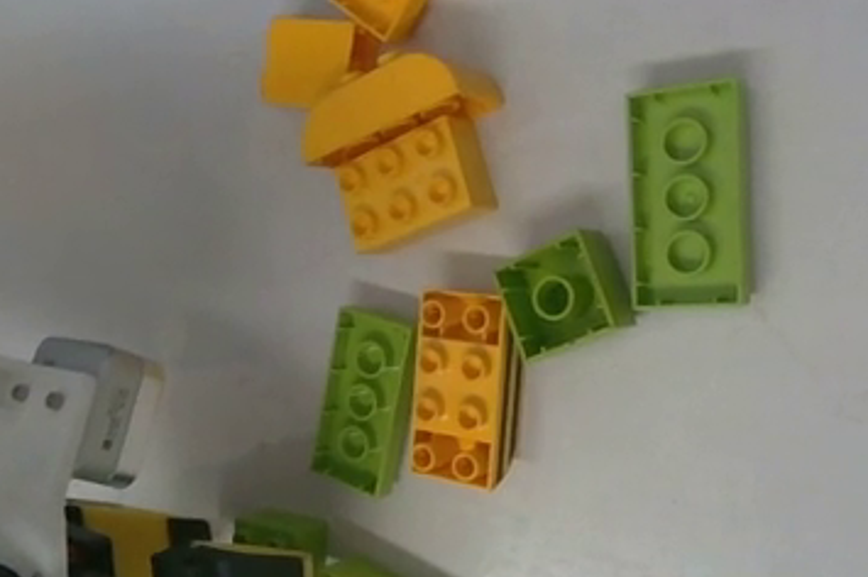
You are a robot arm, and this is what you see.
(1) With y measured downward from the top of the image, whose center has the lower y number, the orange lego at column 470, row 370 or the orange-yellow brick at column 421, row 179?
Solution: The orange-yellow brick.
(2) Held up as a printed transparency and seen from its printed side, which side of the green lego at column 688, row 130 would the orange-yellow brick at column 421, row 179 be on, right or left?
Solution: Left.
(3) If the picture were mirrored vertically, on which side of the green lego at column 688, row 130 would the orange-yellow brick at column 421, row 179 show up, right or left?
Solution: Left.
